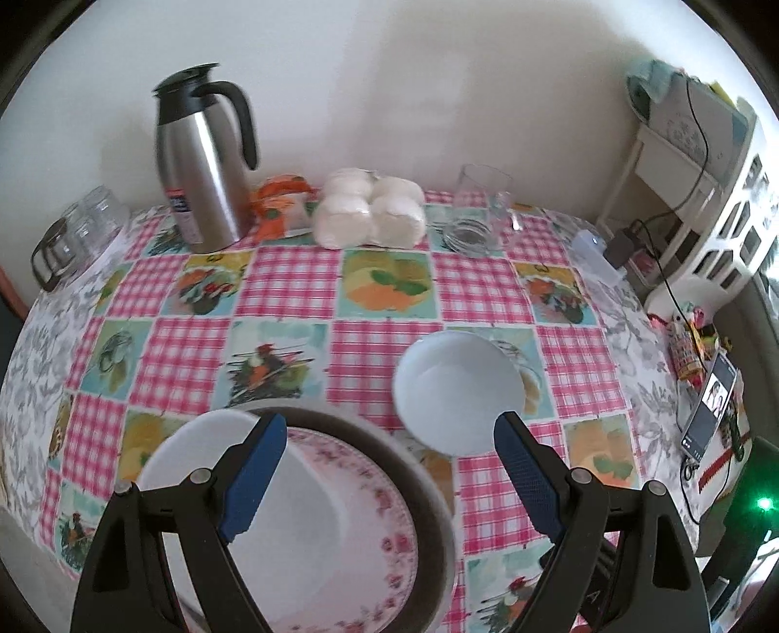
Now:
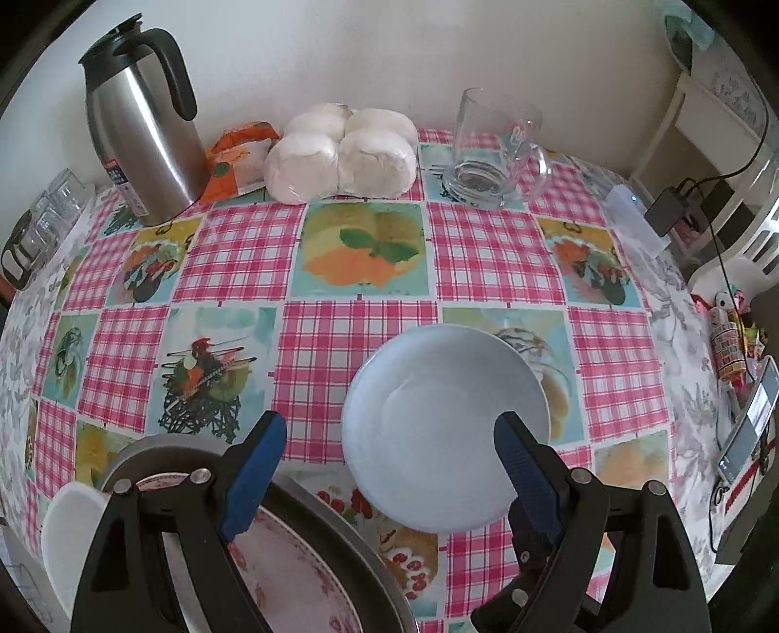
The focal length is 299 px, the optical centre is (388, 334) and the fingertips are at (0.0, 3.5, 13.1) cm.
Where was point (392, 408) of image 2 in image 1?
[419, 387]
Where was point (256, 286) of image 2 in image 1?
[309, 308]
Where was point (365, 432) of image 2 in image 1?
[402, 405]
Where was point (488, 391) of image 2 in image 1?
[483, 376]
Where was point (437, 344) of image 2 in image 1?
[451, 344]
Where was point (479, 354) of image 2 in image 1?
[475, 351]
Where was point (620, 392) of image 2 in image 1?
[581, 385]
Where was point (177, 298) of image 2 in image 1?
[239, 313]
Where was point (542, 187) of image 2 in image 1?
[518, 238]
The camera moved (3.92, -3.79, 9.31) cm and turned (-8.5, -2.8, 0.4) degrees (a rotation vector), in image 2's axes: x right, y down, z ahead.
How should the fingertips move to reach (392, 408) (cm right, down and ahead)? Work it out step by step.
Match in image 1: (419, 387)
Lens distortion: small
Corrected for the turn = (419, 387) rotated by (8.5, 2.8, -0.4) degrees = (434, 342)
Parallax in y = 342 - 408 = -66 px
Pixels from centre = 342 - 334 = 8 px
Depth = (focal length × move down - pixels from centre × move ahead) / parallax = (299 × (-3.79) - 8 × 9.31) / (-66) = (-1133.21 - 74.48) / (-66) = -1207.69 / (-66) = 18.3 cm
Right of the camera = (x - centre x) × depth / focal length = (392 - 388) × 18.3 / 299 = 0.2 cm
Down from the camera = (y - centre y) × depth / focal length = (408 - 334) × 18.3 / 299 = 4.5 cm
Offset = (right, down, depth) - fingertips = (0.2, 4.5, 18.3) - (0.0, 3.5, 13.1) = (0.2, 1.0, 5.2) cm
Is that point where the fingertips would close? no
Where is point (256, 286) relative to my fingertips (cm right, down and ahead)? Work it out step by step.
Match in image 1: (309, 308)
Lens distortion: too large to triangulate
Depth by eye ≈ 24.1 cm
Right of the camera ≈ -11.5 cm
Down from the camera ≈ -4.3 cm
Offset = (right, down, depth) - fingertips = (-11.5, -4.3, 24.1) - (0.0, 3.5, 13.1) = (-11.5, -7.8, 11.0) cm
Is that point where the fingertips would close? no
